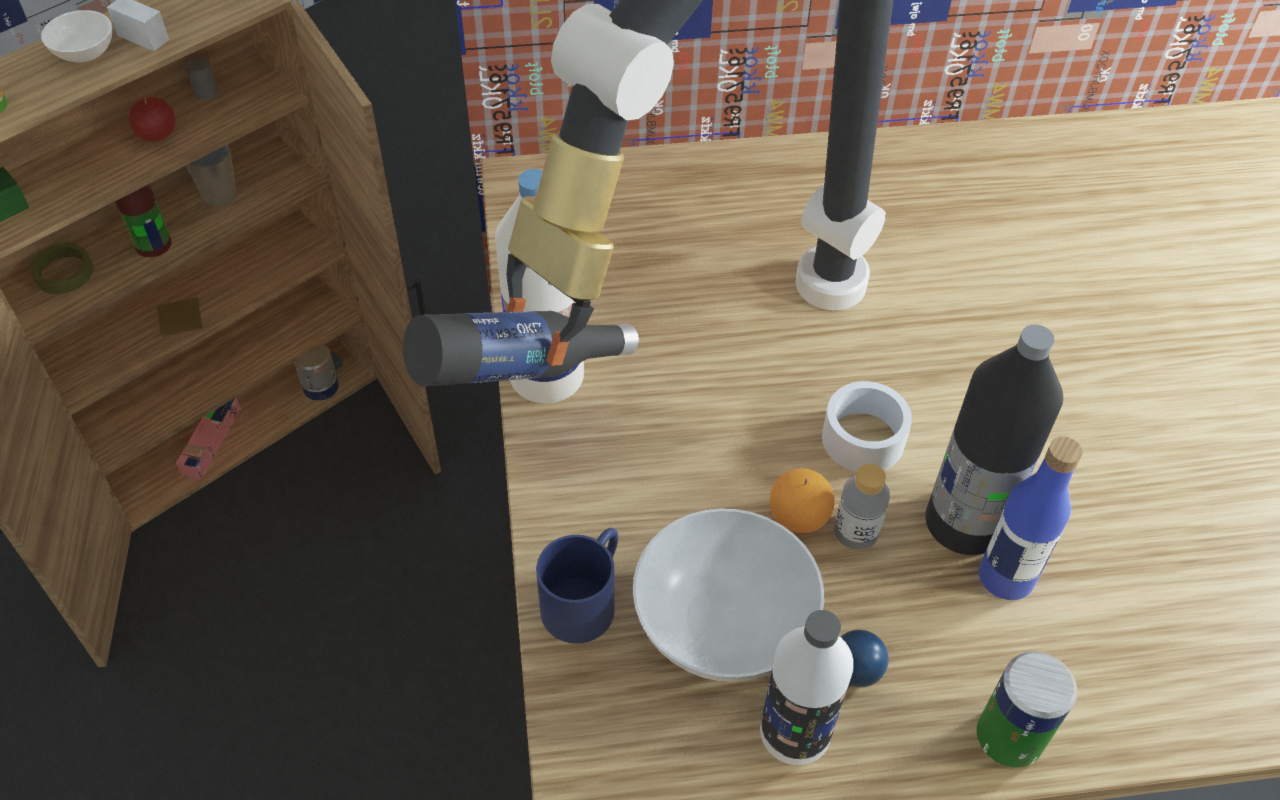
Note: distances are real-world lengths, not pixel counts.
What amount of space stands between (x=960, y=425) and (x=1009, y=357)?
10.4cm

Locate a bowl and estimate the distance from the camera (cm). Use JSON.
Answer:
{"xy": [725, 592], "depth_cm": 136.4}

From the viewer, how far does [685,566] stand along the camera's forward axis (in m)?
1.37

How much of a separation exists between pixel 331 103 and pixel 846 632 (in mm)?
1229

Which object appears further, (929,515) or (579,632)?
(929,515)

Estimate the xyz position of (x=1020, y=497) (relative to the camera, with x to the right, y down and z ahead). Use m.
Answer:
(0.370, 0.095, 1.262)

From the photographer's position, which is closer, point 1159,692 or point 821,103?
point 1159,692

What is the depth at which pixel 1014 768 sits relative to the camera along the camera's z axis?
125.5 cm

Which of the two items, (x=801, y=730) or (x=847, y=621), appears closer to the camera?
(x=801, y=730)

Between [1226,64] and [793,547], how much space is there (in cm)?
102.5

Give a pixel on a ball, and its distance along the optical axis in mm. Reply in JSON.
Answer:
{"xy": [866, 657], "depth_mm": 1265}

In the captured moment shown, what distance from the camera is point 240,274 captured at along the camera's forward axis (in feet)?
7.91

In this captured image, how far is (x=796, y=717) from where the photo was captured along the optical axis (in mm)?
1172

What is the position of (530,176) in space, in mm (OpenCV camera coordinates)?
(-110, -224, 1302)

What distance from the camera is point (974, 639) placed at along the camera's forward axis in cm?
133.9

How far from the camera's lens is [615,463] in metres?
1.47

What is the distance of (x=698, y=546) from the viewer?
53.95 inches

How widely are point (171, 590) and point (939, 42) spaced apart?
5.511 feet

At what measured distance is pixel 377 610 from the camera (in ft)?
7.92
